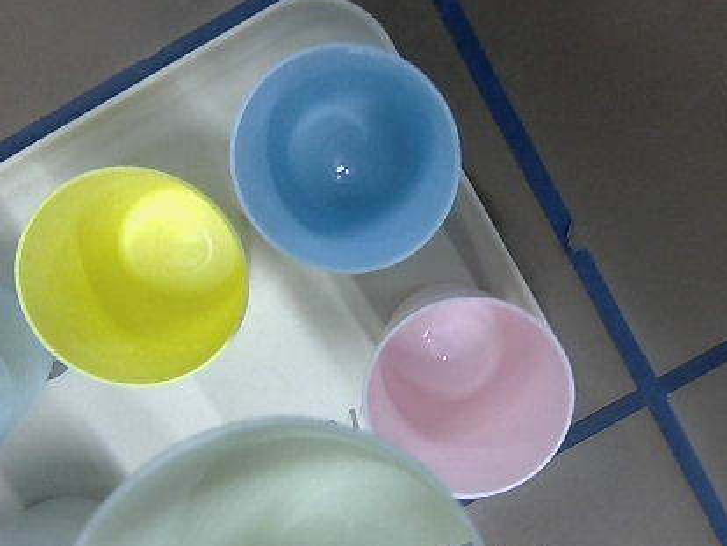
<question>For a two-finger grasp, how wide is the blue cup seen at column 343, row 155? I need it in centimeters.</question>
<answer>about 7.6 centimeters</answer>
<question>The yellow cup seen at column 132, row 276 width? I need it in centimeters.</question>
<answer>about 7.6 centimeters</answer>
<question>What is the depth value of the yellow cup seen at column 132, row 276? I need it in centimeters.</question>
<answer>about 34.9 centimeters</answer>
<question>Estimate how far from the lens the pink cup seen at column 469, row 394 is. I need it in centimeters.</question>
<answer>about 36.3 centimeters</answer>
